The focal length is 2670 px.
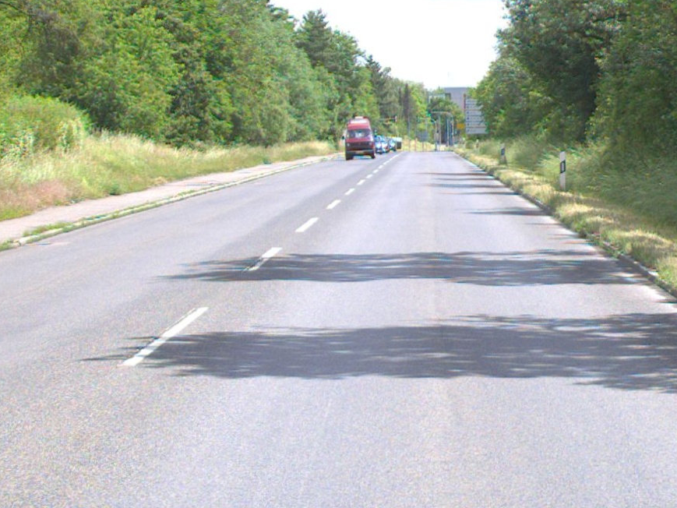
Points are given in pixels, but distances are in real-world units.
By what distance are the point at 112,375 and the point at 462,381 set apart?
2.28m

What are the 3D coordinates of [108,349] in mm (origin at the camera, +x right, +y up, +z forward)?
(-1646, -681, 19295)

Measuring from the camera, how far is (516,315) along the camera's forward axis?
2255cm

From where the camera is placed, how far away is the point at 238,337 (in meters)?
20.0

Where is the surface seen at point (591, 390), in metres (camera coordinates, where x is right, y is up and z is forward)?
(1.50, -0.81, 15.80)

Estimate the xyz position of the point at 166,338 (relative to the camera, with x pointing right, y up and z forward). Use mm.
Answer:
(-1279, -621, 19961)

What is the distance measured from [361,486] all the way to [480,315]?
1092cm

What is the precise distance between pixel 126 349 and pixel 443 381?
368 centimetres

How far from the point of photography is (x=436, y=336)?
20.0 m

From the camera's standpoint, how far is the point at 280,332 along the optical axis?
2078cm

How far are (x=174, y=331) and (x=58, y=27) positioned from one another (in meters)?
41.4

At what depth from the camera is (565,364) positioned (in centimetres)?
1777

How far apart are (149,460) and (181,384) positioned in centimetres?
366

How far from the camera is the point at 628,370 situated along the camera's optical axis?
56.7ft

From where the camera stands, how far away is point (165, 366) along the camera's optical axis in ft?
57.7

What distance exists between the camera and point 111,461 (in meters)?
12.4

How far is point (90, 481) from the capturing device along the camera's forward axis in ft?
38.6
